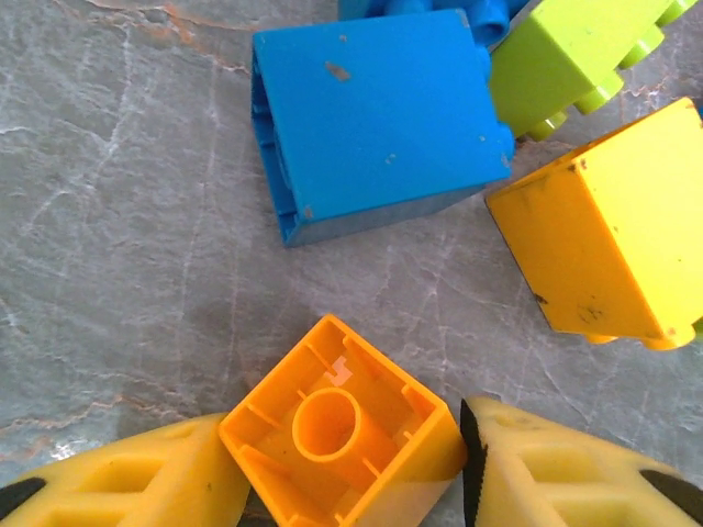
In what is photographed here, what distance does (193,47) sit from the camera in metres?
0.10

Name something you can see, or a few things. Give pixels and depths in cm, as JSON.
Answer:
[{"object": "blue brick", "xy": [374, 115], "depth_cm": 7.1}, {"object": "orange brick", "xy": [330, 423], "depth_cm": 8.4}]

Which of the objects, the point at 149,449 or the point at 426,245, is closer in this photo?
the point at 149,449

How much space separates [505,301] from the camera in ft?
0.35

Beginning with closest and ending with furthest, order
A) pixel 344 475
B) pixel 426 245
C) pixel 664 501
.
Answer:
pixel 664 501 → pixel 344 475 → pixel 426 245

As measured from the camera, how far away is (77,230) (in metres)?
0.09

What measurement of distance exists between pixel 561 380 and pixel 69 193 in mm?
122

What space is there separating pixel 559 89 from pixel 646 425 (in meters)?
0.09

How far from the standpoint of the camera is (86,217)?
0.09 meters

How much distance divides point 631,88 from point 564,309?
0.07 metres

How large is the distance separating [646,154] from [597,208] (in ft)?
0.05

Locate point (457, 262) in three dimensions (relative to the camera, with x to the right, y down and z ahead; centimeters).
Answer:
(2.7, 0.0, 10.6)

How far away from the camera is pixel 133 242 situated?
9.0 cm

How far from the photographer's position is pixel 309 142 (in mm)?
68

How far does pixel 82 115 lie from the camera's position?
0.296 ft

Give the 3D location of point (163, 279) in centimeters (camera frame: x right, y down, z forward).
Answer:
(-3.9, 0.3, 9.1)

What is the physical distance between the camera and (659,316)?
7.9 cm

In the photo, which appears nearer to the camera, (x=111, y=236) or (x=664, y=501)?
(x=664, y=501)
